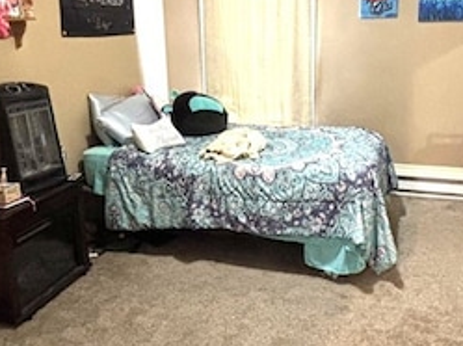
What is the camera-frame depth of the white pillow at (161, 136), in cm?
322.4
